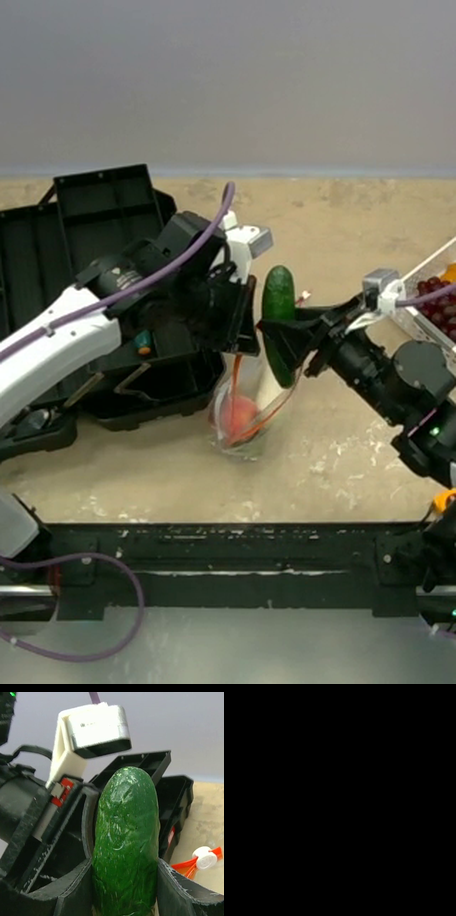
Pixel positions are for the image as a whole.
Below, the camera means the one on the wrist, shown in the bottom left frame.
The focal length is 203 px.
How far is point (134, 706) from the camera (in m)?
0.707
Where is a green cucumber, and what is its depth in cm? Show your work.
Location: (127, 827)
Endpoints: (95, 840), (158, 843)
Size in the image = sqrt((158 - 95)^2 + (843 - 840)^2) = 63 px
Real size ≈ 3.8 cm
Distance = focal length * real size / size in the image = 203 * 3.8 / 63 = 12.2 cm
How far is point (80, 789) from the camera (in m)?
0.149
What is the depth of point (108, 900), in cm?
11.1
